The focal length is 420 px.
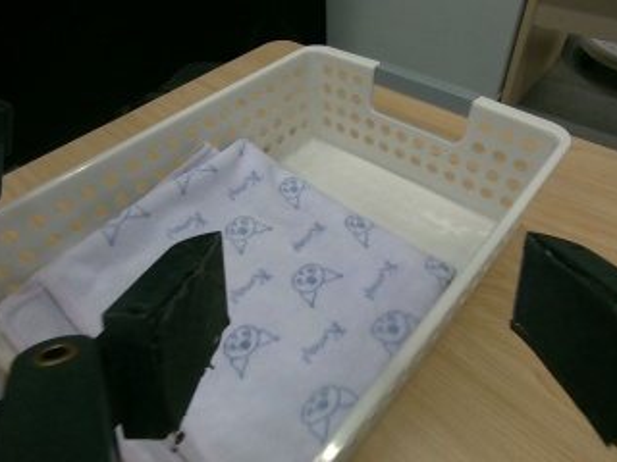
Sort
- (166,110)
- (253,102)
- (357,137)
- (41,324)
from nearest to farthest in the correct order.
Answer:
(41,324) < (253,102) < (357,137) < (166,110)

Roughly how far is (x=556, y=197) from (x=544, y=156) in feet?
0.280

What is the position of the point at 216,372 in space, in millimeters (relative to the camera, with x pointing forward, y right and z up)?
(213, -45, -71)

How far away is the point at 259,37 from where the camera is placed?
3.784 ft

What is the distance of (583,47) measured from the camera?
59.15 inches

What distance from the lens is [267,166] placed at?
0.301m

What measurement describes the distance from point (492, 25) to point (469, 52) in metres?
0.105

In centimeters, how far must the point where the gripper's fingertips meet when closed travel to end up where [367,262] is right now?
13.7

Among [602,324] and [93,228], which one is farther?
[93,228]

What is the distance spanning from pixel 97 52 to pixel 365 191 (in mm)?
772

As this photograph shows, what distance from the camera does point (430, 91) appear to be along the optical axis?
11.05 inches

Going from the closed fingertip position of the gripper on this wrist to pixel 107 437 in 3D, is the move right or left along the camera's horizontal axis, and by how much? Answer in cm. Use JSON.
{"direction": "left", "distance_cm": 3.9}

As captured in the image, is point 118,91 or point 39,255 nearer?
point 39,255

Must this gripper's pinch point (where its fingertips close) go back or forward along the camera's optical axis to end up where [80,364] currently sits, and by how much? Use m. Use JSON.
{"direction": "back", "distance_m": 0.049}

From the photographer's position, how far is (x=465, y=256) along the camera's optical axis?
27.7 centimetres

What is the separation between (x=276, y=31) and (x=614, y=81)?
48.92 inches

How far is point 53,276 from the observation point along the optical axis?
23.8cm

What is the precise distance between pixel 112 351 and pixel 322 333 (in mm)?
160

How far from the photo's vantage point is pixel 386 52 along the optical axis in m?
1.440

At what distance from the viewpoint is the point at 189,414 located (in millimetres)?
200

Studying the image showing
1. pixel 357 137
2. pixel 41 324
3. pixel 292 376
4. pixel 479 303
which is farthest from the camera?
pixel 357 137

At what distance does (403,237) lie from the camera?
11.59 inches

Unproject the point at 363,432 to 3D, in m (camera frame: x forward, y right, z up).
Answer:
(0.169, 0.023, -0.082)

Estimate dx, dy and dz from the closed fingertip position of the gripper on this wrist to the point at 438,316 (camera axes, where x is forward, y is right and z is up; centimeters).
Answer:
(5.0, 3.5, -2.7)

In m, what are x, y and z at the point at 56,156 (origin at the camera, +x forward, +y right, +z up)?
(0.400, -0.231, 0.069)

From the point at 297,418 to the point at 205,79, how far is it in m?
0.405
